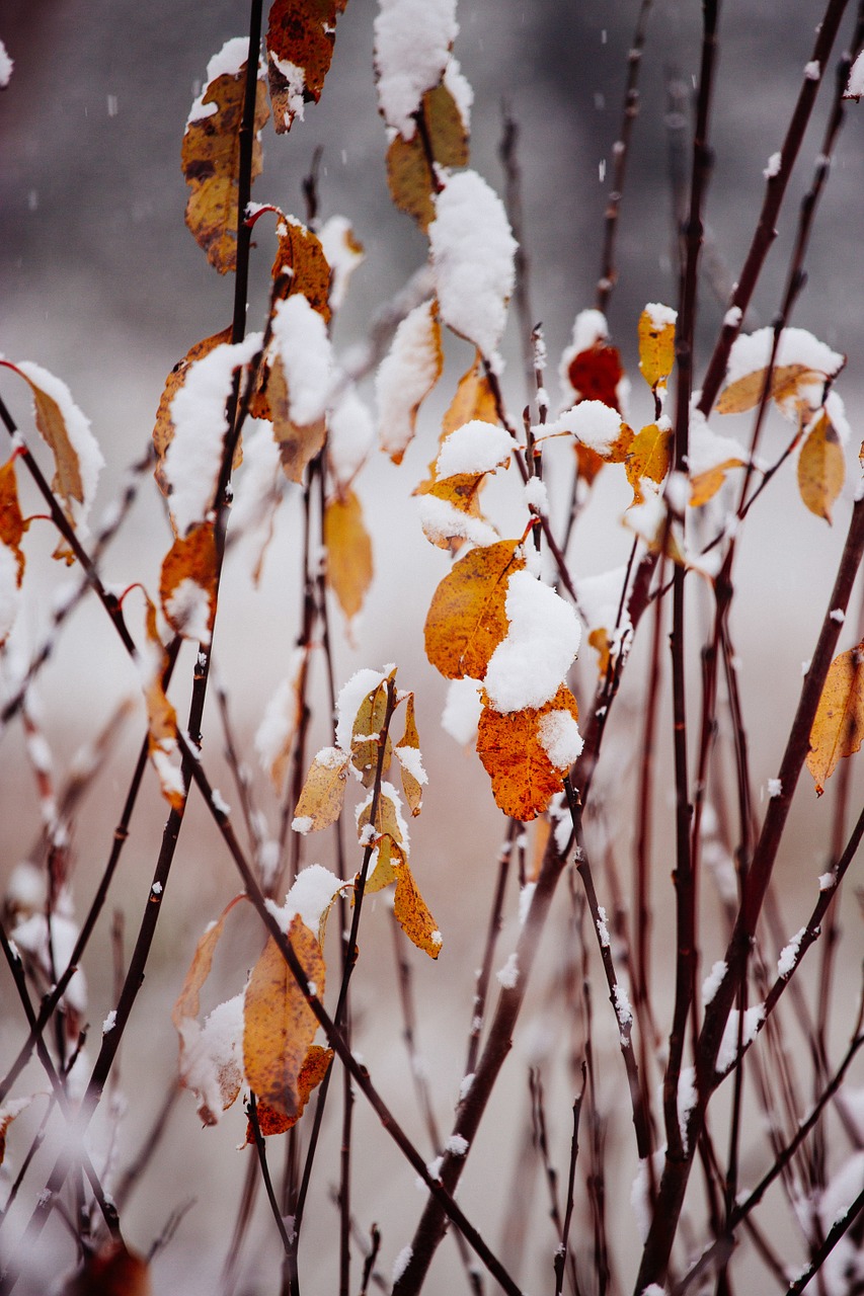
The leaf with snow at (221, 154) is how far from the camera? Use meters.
The camera is 0.243 m from the leaf with snow at (221, 154).
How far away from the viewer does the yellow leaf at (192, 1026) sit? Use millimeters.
Estimated at 230 mm.
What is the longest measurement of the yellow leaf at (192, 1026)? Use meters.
I'd put the yellow leaf at (192, 1026) at 0.051 m.
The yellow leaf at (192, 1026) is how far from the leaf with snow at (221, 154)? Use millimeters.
Straight line: 210 mm.
